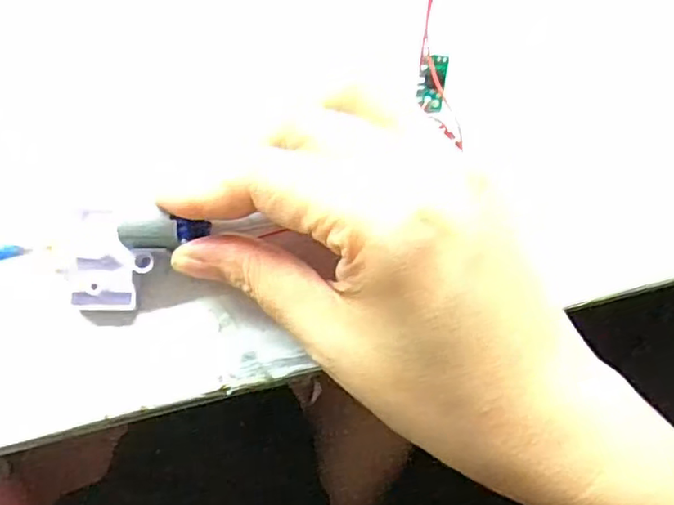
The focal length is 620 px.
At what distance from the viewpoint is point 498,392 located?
6.02 inches

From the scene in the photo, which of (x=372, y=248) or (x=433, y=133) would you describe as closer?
(x=372, y=248)

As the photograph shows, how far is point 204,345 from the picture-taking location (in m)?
0.20

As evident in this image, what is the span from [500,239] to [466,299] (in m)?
0.02

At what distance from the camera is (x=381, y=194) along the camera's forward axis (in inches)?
5.83

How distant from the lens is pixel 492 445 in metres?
0.16

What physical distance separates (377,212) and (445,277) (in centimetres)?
2.2

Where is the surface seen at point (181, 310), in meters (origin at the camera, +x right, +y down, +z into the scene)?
(-0.051, 0.019, 0.205)

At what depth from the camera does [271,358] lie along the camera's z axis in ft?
0.66

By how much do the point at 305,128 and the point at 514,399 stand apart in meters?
0.09

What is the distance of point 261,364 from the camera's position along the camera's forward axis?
0.655ft

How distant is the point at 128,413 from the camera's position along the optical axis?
0.648 feet

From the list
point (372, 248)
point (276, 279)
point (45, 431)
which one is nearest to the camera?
point (372, 248)

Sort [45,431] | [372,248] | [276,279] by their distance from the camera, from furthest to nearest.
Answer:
[45,431] > [276,279] > [372,248]

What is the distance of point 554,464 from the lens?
16.0 centimetres

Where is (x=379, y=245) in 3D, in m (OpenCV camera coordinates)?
(0.010, -0.002, 0.144)

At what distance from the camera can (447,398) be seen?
153mm

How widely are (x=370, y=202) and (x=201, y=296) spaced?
0.274ft

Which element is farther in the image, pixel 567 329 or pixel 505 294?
pixel 567 329

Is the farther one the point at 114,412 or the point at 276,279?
the point at 114,412

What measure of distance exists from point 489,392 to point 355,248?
4.9 cm

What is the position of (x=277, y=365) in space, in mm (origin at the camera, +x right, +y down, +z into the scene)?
(-19, 36, 200)
